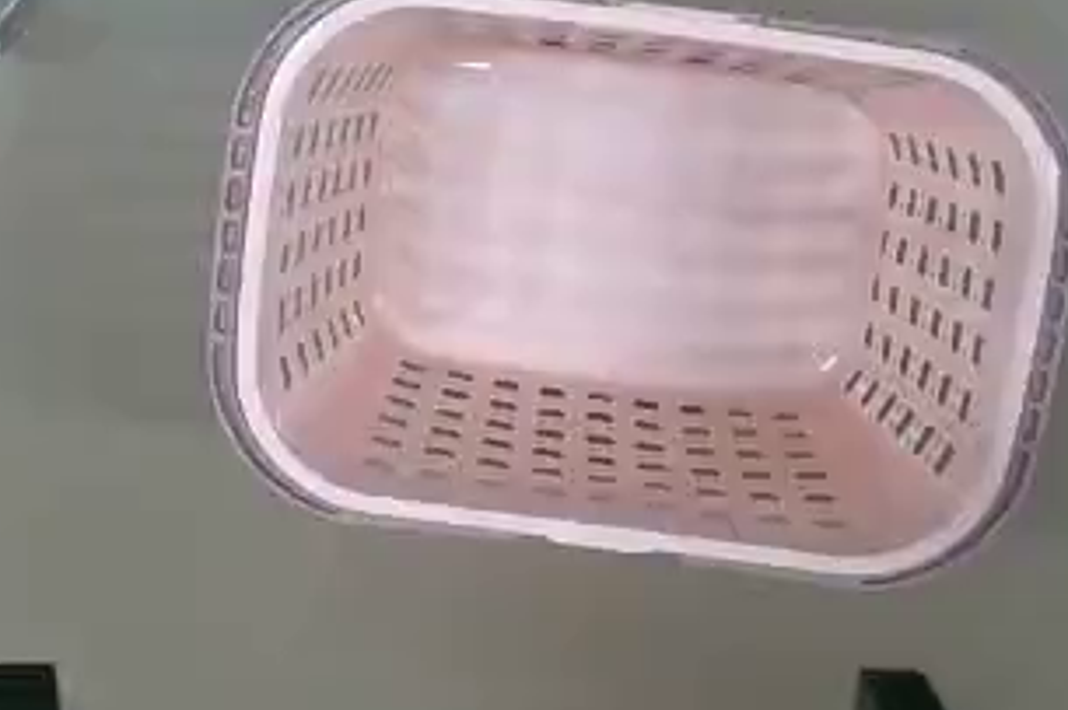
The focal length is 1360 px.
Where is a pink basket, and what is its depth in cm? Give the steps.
Pixel: (639, 529)
Edges: (219, 227), (1063, 332)
Span in the image = √((1063 - 219)² + (332 - 227)²) = 851 px
True span ≈ 30.2 cm
Distance from the camera = focal length × true span / span in the image = 1360 × 30.2 / 851 = 48.3 cm
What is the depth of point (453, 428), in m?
0.58
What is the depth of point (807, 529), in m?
0.52
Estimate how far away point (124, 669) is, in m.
0.69
